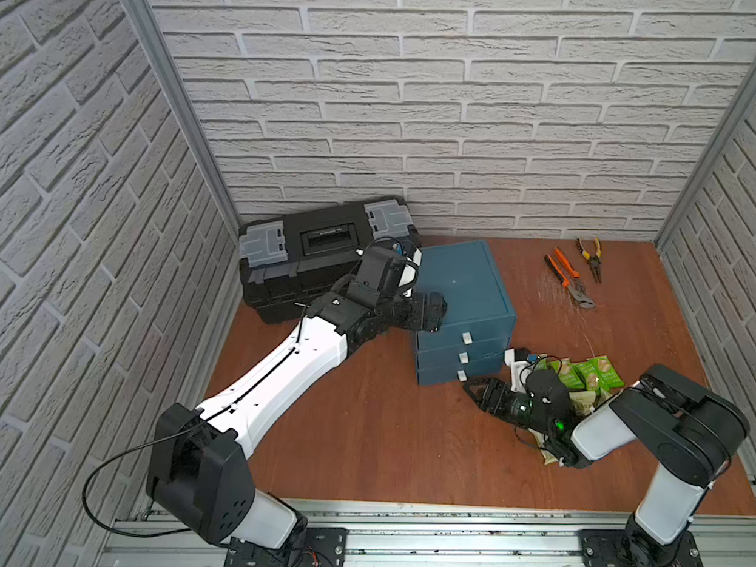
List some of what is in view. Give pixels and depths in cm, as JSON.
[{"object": "orange handled pliers", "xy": [569, 277], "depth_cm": 114.9}, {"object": "yellow handled pliers", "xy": [595, 266], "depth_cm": 117.0}, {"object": "black plastic toolbox", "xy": [286, 265], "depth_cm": 94.2}]
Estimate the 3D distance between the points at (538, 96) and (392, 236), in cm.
43.8
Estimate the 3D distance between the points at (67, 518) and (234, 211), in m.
0.746
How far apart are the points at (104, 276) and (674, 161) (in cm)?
122.6
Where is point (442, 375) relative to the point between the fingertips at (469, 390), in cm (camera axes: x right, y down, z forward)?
-5.8, -3.3, 0.1
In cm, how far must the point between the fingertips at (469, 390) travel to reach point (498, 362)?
8.7
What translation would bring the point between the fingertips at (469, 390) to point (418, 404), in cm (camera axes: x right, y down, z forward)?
-10.8, 3.1, 1.2
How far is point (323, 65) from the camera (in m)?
0.901
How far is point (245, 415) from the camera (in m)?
0.448
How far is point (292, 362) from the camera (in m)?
0.508
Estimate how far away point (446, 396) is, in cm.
94.2
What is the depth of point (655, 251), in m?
1.239
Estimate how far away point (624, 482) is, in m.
0.837
